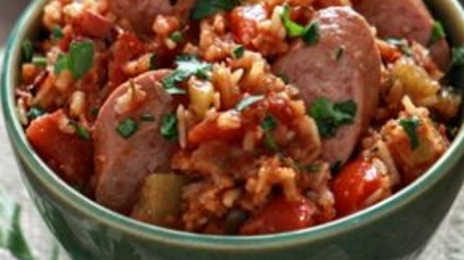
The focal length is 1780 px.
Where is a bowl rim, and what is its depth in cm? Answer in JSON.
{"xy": [263, 240], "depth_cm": 44.2}
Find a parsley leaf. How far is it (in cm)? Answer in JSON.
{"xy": [3, 227], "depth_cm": 54.0}
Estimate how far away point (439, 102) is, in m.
0.478
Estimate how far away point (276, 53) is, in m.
0.470
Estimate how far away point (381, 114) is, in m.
0.474
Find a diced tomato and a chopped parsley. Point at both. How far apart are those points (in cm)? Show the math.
Diced tomato: pixel (61, 149), depth ≈ 47.4 cm
Chopped parsley: pixel (185, 72), depth ≈ 46.5 cm
Gap in the image plane ≈ 3.9 cm
Depth gap = 47.4 - 46.5 = 0.9 cm
Total distance = sqrt(gap in the image plane^2 + depth gap^2) = sqrt(3.9^2 + 0.9^2) = 4.0 cm
